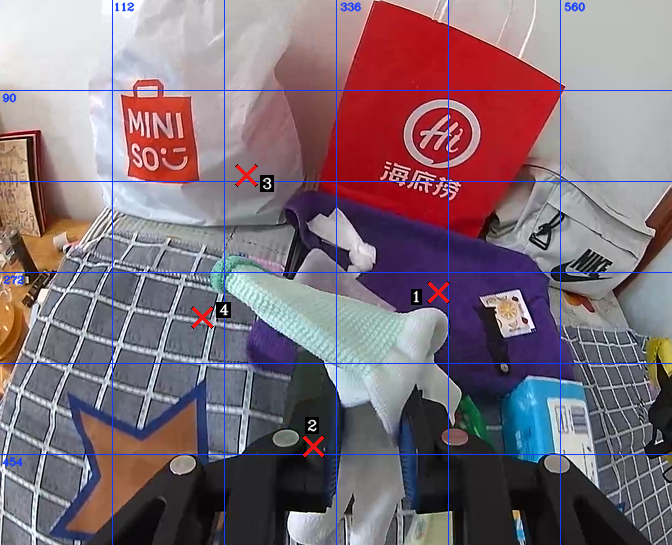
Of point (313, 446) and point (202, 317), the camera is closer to point (313, 446).
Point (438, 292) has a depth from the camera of 38.4 cm.
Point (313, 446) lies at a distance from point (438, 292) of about 33.5 cm.
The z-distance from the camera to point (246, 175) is 30.7 cm.
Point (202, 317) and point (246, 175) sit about 14.0 cm from each other.
